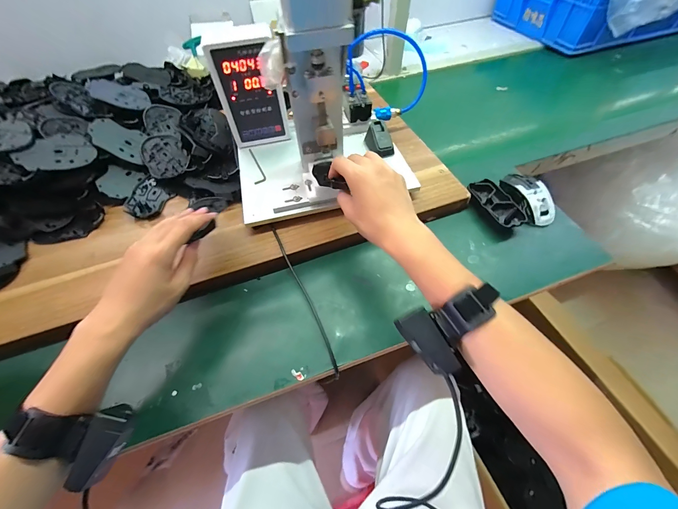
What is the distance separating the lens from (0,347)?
390 millimetres

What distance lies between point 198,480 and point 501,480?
2.963 feet

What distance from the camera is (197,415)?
1.195ft

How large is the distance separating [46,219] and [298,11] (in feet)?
1.758

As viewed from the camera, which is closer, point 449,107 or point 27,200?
point 27,200

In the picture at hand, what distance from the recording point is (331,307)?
445mm

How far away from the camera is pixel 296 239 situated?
474mm

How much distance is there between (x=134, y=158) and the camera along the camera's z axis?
55.3cm

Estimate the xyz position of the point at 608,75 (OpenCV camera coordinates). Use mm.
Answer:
(808, -538, 861)

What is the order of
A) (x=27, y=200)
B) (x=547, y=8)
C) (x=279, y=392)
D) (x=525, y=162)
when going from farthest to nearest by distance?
(x=547, y=8), (x=525, y=162), (x=27, y=200), (x=279, y=392)

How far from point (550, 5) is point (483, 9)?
24.6cm

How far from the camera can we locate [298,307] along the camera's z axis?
44.3 centimetres

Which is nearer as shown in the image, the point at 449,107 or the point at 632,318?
the point at 449,107

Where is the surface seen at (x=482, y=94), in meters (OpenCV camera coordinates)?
(0.527, -0.586, 1.054)

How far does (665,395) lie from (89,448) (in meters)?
1.731

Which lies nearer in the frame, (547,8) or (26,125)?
(26,125)

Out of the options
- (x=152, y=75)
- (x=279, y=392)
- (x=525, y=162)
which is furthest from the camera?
(x=152, y=75)

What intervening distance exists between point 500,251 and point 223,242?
45.6 cm

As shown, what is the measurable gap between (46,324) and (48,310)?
0.067 ft

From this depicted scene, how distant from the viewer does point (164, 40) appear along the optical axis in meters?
1.080

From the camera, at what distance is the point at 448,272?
29.5 centimetres

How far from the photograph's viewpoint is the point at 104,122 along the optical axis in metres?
0.537

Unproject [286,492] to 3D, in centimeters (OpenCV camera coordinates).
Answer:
(-7.8, 35.1, 42.5)
